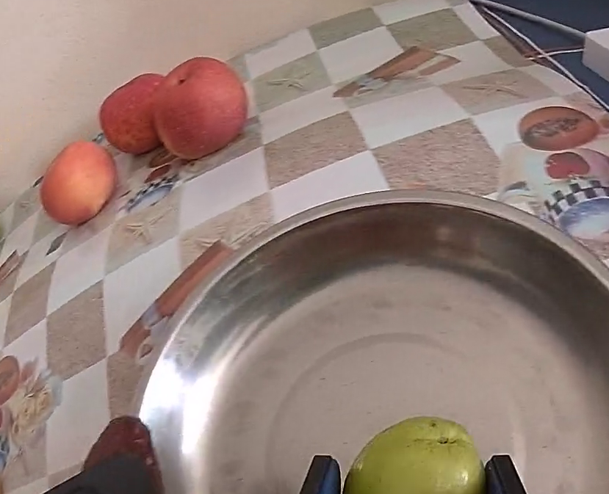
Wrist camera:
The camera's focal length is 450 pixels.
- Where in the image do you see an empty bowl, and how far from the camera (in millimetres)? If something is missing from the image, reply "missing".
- (292, 304), 230 mm
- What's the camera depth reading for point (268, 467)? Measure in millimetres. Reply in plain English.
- Estimated at 187 mm.
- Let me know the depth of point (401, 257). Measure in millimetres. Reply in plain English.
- That's 216 mm.
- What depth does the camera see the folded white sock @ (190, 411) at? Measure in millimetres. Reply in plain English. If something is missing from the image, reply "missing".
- missing
